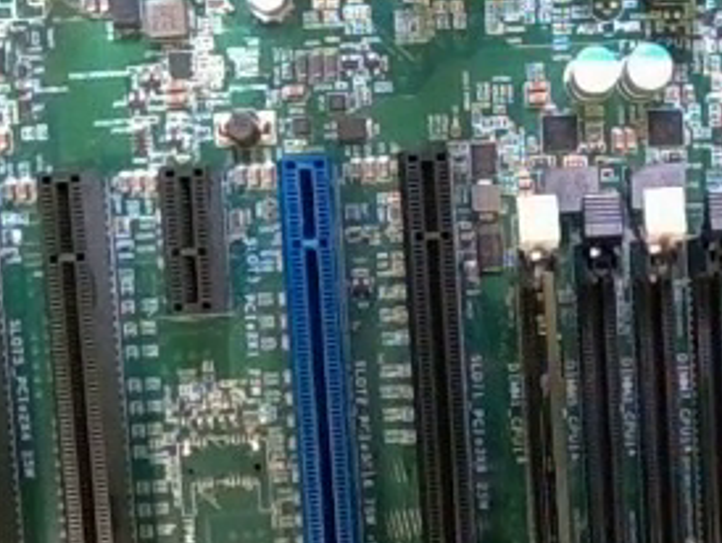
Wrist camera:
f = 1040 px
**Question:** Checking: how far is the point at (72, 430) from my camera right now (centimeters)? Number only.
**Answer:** 18.8

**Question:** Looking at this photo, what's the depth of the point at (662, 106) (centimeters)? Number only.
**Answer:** 18.5

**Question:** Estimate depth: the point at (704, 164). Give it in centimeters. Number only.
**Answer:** 18.3

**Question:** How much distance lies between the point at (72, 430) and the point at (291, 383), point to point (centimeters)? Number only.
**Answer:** 3.9

